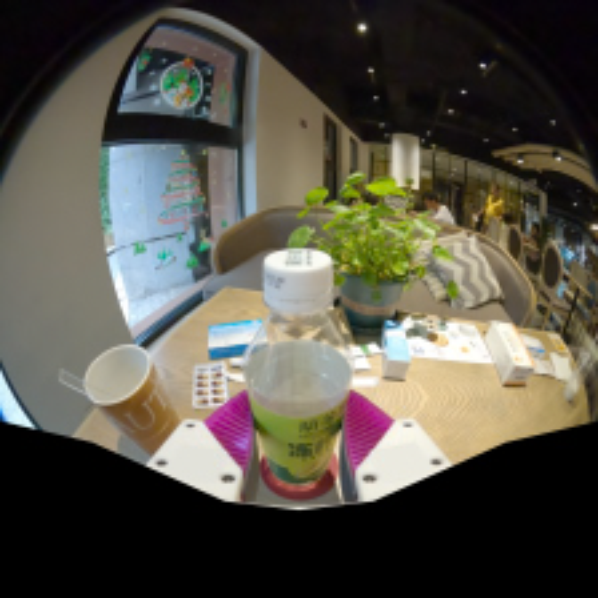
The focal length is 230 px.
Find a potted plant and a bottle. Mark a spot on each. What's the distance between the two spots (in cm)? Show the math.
Potted plant: pixel (372, 246), depth ≈ 37.3 cm
Bottle: pixel (297, 369), depth ≈ 9.2 cm
Offset in the image plane ≈ 16.8 cm
Depth offset = 37.3 − 9.2 = 28.1 cm
Distance = √(offset in the image plane² + depth offset²) = √(16.8² + 28.1²) = 32.7 cm
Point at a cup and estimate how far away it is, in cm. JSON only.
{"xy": [124, 380], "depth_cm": 19.8}
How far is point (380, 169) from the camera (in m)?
5.34
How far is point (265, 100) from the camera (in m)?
1.35
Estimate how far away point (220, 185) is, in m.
1.40
